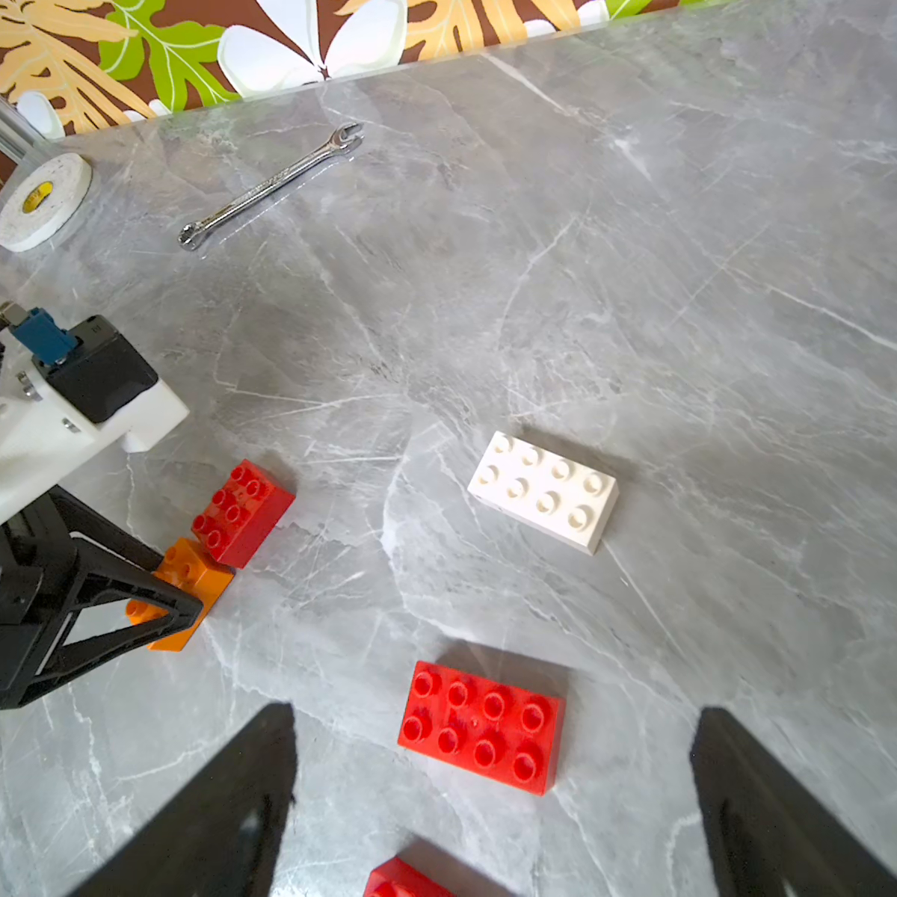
How long do you think the white brick at pixel (539, 487) is, in centimetres? A rough figure will do. 7
Please work out how wide the white brick at pixel (539, 487) is. (Unit: centimetres) A rough figure will do. 3
Taking depth into account, what's the distance between the orange brick at pixel (185, 568) and the white brick at pixel (539, 487), in centimetres? A rough figure will do. 20
